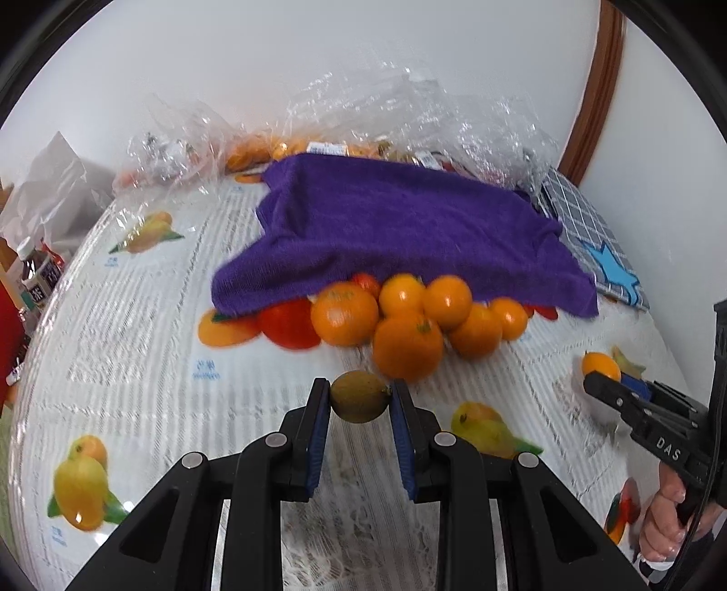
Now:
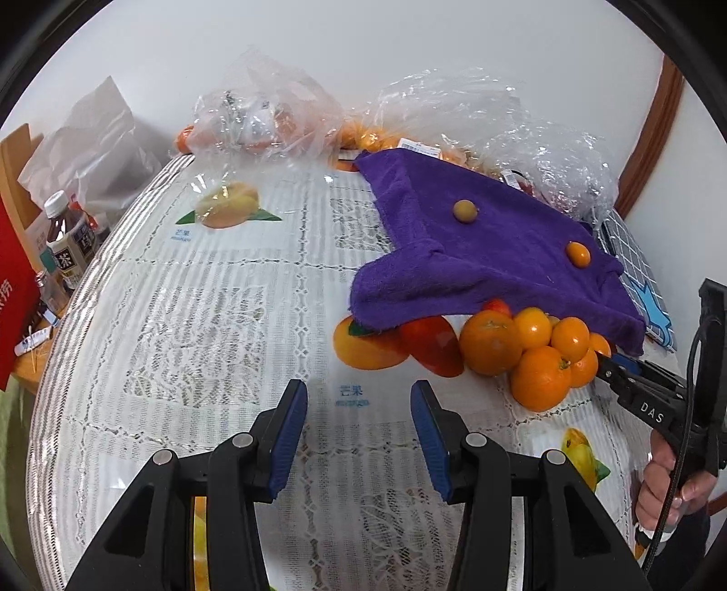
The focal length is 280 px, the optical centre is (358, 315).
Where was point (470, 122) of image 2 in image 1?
[382, 113]
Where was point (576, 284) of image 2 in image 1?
[499, 250]
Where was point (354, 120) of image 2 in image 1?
[266, 134]
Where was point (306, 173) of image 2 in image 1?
[215, 192]
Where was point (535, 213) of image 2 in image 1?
[454, 188]
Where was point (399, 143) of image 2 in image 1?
[307, 148]
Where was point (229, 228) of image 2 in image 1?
[145, 251]
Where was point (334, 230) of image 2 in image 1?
[224, 238]
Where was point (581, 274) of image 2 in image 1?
[507, 240]
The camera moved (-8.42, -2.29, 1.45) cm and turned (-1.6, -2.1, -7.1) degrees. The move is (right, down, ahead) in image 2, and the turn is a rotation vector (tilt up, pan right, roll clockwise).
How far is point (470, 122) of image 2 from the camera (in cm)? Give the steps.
Same point in image 1: (382, 113)
Lens distortion: too large to triangulate
Estimated depth ≈ 33.7 cm
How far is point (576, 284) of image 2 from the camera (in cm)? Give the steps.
Same point in image 1: (499, 250)
Lens distortion: too large to triangulate
Estimated depth ≈ 25.9 cm
